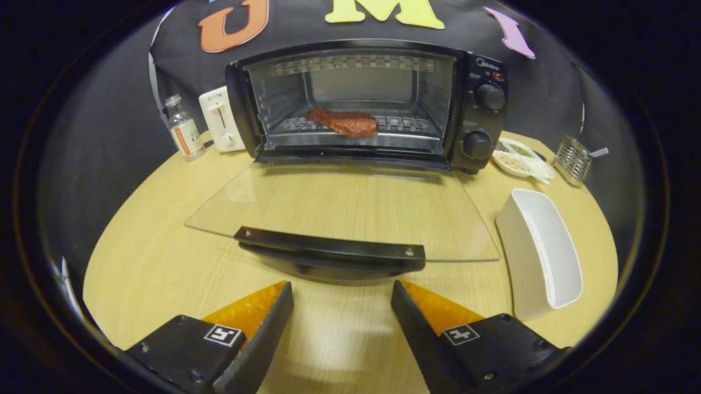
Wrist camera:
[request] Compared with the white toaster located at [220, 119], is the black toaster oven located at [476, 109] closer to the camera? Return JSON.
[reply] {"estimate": true}
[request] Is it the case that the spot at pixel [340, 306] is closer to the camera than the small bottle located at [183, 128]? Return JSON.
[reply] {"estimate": true}
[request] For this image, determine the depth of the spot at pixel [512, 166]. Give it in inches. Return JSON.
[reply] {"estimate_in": 10.1}
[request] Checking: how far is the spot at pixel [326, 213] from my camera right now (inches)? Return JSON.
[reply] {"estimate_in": 8.3}
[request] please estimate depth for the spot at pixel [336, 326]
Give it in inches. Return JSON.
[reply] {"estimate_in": 4.5}
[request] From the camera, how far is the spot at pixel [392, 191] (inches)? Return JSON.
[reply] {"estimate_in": 9.3}
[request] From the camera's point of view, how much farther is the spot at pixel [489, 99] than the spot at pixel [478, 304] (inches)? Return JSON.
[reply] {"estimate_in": 1.5}
